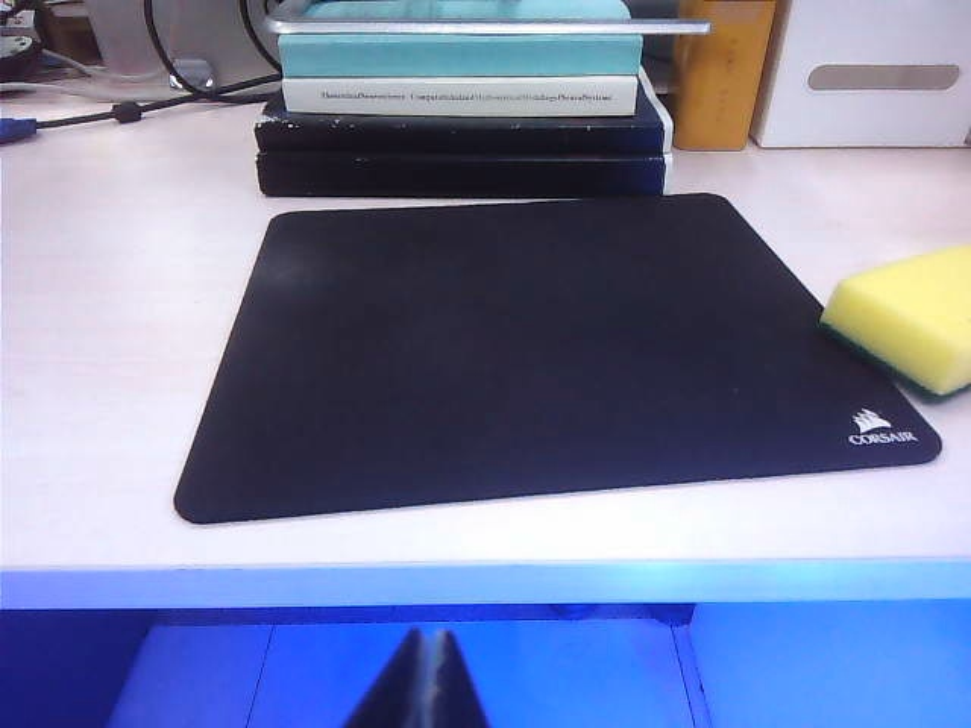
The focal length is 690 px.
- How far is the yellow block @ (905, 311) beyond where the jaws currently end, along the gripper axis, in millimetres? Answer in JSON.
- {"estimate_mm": 230}
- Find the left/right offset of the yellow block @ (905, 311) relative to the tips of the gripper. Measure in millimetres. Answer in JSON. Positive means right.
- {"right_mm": 195}
